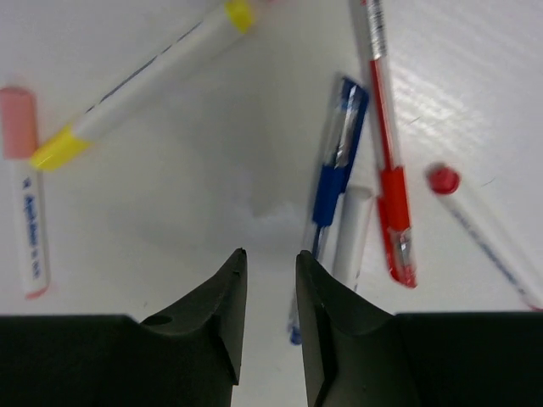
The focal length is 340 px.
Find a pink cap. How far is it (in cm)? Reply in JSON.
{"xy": [18, 106], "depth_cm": 15.0}
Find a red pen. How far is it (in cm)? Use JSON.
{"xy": [393, 203], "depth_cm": 15.0}
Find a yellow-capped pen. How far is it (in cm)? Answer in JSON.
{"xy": [231, 20], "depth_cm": 12.5}
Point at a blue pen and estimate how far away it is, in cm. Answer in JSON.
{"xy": [348, 114], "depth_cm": 13.9}
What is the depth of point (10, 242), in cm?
19.1
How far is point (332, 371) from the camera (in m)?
0.06
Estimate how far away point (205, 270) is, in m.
0.19
